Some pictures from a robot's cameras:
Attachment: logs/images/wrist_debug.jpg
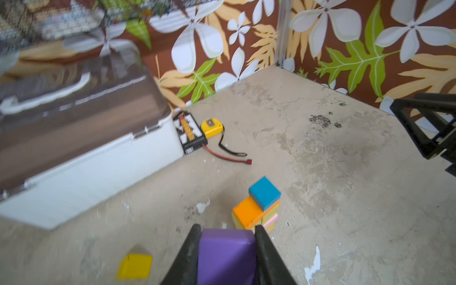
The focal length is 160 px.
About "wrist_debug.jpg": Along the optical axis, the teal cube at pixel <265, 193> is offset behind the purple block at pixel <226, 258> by 0.123m.
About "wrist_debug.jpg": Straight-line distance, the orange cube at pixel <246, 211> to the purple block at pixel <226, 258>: 0.131m.
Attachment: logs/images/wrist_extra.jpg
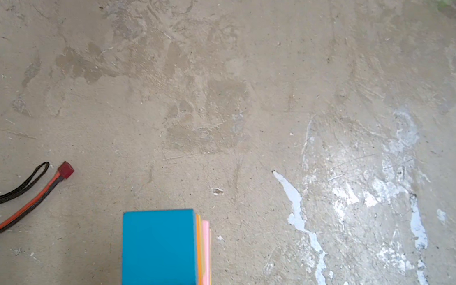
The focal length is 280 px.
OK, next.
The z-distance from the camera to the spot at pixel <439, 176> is 0.262m.
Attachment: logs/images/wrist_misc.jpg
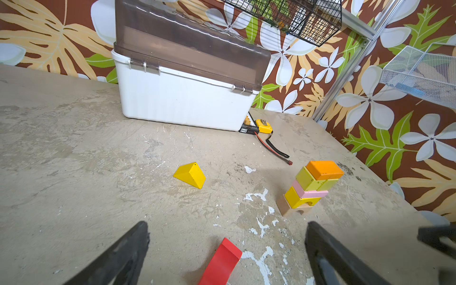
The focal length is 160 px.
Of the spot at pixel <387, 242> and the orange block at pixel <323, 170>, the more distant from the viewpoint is the spot at pixel <387, 242>.
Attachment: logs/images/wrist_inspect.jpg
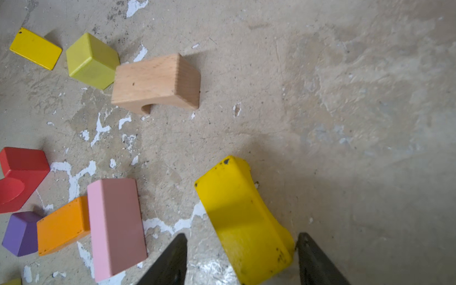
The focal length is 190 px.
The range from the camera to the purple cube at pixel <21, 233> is 0.191m.
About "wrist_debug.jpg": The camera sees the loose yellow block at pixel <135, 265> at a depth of 0.271m.
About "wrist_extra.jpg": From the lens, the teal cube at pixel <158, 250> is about 0.105m away.
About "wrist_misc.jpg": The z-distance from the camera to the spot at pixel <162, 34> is 0.297m.
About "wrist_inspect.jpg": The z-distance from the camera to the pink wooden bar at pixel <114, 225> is 0.140m.
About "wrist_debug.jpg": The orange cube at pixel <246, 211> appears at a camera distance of 0.209m.
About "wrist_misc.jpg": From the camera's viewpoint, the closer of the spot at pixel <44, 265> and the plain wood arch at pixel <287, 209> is the spot at pixel <44, 265>.
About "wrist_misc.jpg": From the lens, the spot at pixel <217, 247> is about 0.237m away.
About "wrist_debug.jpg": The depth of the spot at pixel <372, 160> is 0.372m.
